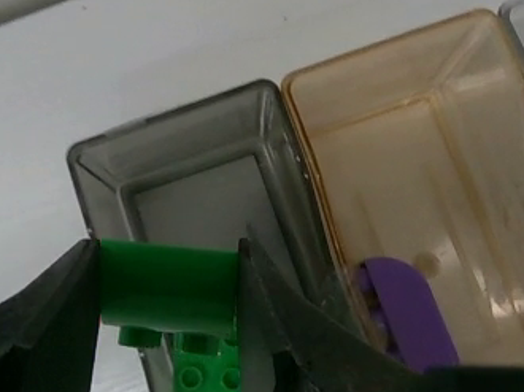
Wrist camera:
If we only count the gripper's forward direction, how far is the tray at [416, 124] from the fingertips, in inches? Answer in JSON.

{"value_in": 4.6}

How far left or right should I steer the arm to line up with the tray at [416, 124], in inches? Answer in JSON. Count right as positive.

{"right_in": 4.2}

